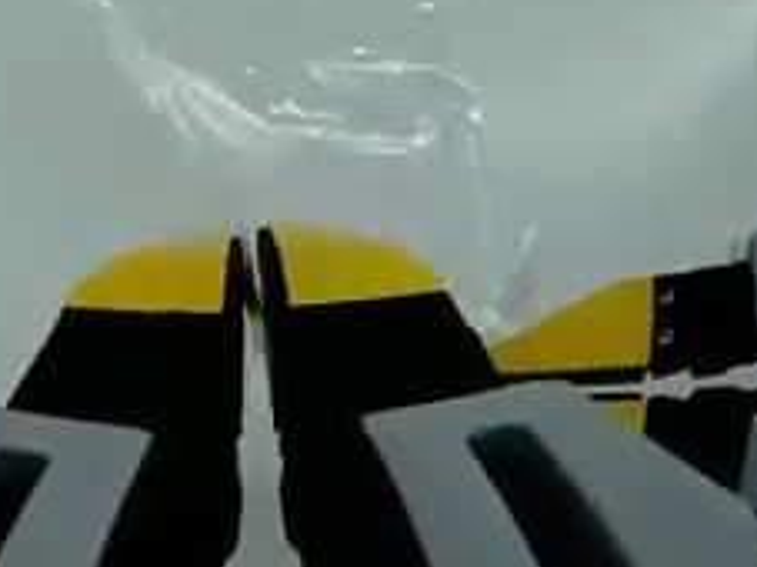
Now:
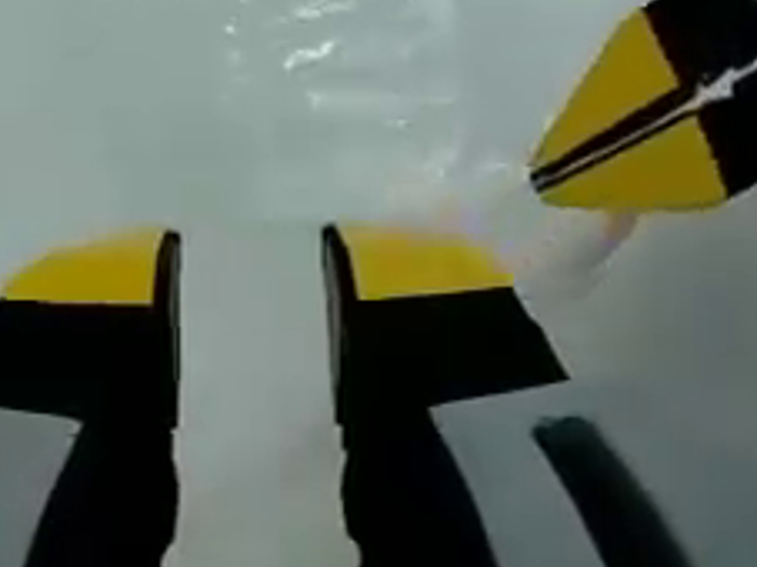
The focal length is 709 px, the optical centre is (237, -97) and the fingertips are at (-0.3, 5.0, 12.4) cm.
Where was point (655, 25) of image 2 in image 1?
[657, 297]
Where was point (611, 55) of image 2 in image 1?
[600, 301]
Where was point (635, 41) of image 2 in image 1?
[629, 302]
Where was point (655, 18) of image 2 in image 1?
[660, 291]
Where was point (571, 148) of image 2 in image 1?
[526, 370]
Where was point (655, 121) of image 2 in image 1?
[609, 386]
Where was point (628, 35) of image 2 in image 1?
[625, 292]
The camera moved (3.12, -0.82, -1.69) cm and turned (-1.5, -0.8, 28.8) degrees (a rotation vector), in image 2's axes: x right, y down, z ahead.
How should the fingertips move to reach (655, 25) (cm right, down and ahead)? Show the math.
In image 1: (657, 297)
Lens distortion: too large to triangulate
Depth ≈ 13.3 cm
Right of the camera ≈ 9.1 cm
Down from the camera ≈ 2.6 cm
Offset = (right, down, depth) − fingertips = (9.1, 2.6, 13.3) − (-0.3, 5.0, 12.4) = (9.4, -2.4, 0.9) cm
Between the fingers? no
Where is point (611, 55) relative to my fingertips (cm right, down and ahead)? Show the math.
In image 1: (600, 301)
Lens distortion: too large to triangulate
Depth ≈ 14.0 cm
Right of the camera ≈ 8.4 cm
Down from the camera ≈ 3.4 cm
Offset = (right, down, depth) − fingertips = (8.4, 3.4, 14.0) − (-0.3, 5.0, 12.4) = (8.7, -1.6, 1.6) cm
Between the fingers? no
